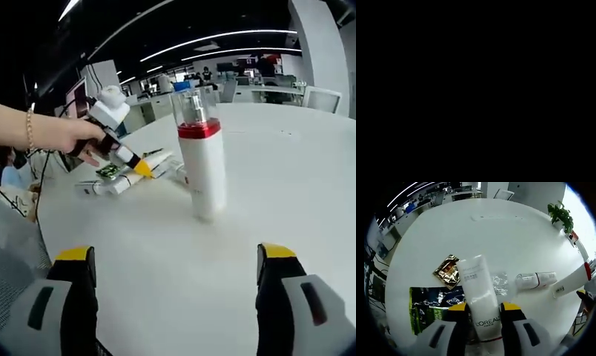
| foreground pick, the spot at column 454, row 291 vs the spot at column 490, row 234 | the spot at column 454, row 291 |
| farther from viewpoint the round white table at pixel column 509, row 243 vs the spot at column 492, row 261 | the round white table at pixel column 509, row 243 |
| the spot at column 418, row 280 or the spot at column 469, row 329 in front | the spot at column 469, row 329 |
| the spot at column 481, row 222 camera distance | 25.1 centimeters |
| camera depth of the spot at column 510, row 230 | 23.5 centimeters |
